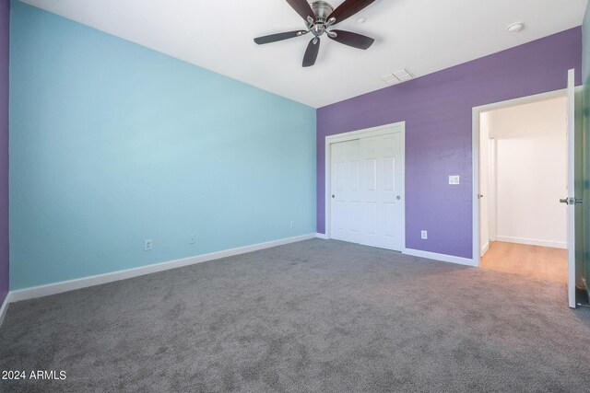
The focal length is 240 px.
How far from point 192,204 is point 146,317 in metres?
1.65

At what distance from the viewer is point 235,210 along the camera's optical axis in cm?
378

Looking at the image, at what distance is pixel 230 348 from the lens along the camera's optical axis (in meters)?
1.53

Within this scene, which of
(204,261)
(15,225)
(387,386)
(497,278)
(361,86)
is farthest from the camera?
(361,86)

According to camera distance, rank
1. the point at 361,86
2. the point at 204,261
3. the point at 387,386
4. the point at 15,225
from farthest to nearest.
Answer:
the point at 361,86 > the point at 204,261 > the point at 15,225 > the point at 387,386

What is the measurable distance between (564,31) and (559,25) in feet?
0.57

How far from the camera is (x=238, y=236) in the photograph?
12.5 feet

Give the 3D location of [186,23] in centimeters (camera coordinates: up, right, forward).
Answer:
(182, -114, 247)

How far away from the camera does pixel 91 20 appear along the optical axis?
2.42m

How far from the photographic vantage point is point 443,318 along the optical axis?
1.87 m

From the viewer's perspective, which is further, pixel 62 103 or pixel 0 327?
pixel 62 103

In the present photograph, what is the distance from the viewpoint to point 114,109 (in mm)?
2658

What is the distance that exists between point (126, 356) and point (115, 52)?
3.04 metres

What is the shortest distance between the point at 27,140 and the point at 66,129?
1.01 feet

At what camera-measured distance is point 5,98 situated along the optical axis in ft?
6.64

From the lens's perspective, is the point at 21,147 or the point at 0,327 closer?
the point at 0,327

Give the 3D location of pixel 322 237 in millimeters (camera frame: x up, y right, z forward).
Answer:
(-880, 577, 5000)

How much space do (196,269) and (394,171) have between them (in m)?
3.39

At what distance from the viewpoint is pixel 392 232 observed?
4023 mm

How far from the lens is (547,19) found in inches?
93.7

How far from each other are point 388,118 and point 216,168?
2.96 metres

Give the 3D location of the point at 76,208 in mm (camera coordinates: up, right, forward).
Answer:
(-124, -2261, 2445)

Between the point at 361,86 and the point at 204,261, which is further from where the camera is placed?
the point at 361,86
